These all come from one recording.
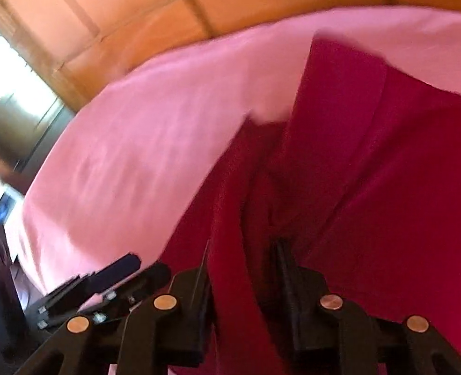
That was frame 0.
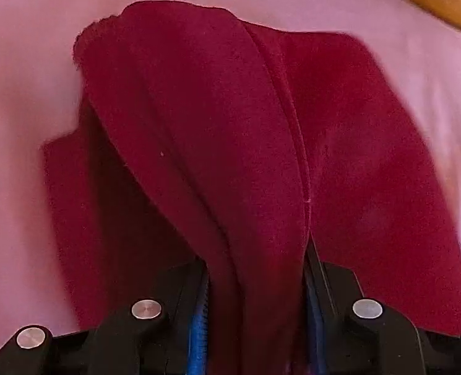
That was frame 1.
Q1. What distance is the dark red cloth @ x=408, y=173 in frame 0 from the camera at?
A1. The depth is 17.1 cm.

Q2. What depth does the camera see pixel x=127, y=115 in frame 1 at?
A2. Pixel x=127, y=115 in frame 1 sits about 12.1 cm away.

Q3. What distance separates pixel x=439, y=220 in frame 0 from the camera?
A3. 14.8 cm from the camera.

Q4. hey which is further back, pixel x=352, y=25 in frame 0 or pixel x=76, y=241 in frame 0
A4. My answer is pixel x=76, y=241 in frame 0.

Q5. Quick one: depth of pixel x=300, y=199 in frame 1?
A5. 11.3 cm or so.

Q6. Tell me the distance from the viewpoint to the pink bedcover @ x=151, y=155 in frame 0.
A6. Roughly 41.4 cm.

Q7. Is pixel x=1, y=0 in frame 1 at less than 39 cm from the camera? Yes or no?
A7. Yes

